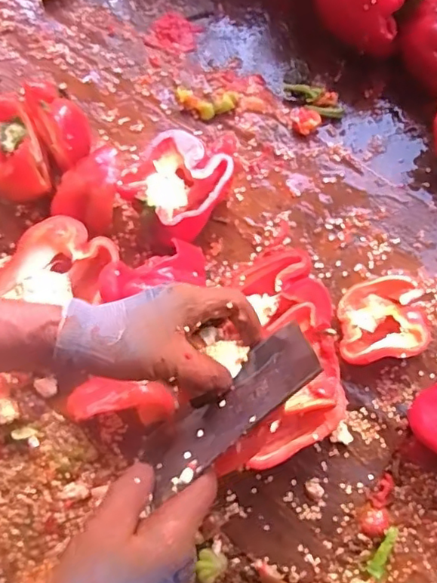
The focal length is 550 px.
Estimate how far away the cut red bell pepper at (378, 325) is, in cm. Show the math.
Edges: (338, 319), (427, 319)
Real size ≈ 8.6 cm
Size in the image = 427 − 338 = 89 px
Depth = focal length × real size ÷ size in the image = 550 × 8.6 ÷ 89 = 53.1 cm
